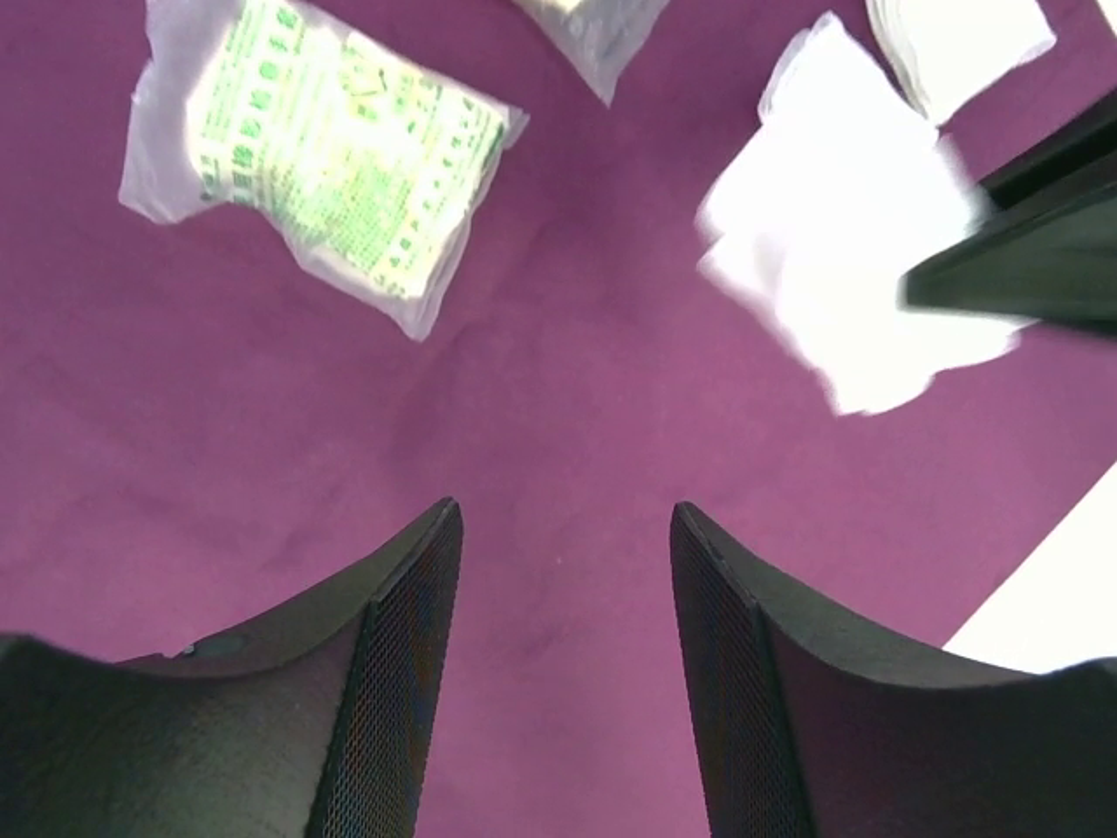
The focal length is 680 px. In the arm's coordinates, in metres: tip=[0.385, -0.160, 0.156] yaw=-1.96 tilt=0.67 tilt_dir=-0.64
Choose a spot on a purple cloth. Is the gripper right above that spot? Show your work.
Purple cloth: pixel (222, 428)
Where the gripper would land: (501, 403)
Offset right in the image ~ -0.108 m
Offset up in the image ~ -0.006 m
Image right, in the arm's axes = (cos(yaw), sin(yaw)) = (cos(-1.96), sin(-1.96)) = (-0.379, -0.925)
Image up, in the arm's axes = (-sin(yaw), cos(yaw)) = (0.925, -0.379)
Move = offset right * image right + offset up * image up = -0.108 * (-0.379, -0.925) + (-0.006) * (0.925, -0.379) = (0.035, 0.102) m
New position = tip + move = (0.385, -0.160) + (0.035, 0.102) = (0.420, -0.058) m
Length of the move = sqrt(0.035**2 + 0.102**2) = 0.108 m
Lined up (within 0.02 m)? 0.108 >= 0.02, so no
